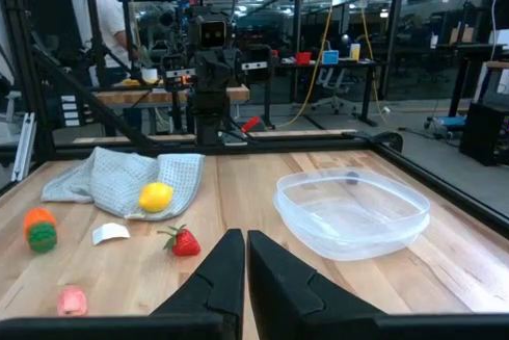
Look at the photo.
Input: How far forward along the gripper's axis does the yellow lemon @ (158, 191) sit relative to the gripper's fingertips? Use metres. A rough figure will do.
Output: Approx. 0.36 metres.
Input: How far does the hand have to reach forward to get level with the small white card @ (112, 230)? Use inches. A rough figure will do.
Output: Approx. 12 inches.
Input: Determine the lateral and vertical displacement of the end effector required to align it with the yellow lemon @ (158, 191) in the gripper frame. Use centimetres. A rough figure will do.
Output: Left 10 centimetres, then down 12 centimetres.
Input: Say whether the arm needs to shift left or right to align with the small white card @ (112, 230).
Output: Left.
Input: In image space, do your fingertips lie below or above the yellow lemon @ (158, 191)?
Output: Below.
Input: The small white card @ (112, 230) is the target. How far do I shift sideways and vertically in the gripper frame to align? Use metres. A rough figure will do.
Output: Left 0.15 metres, then down 0.16 metres.
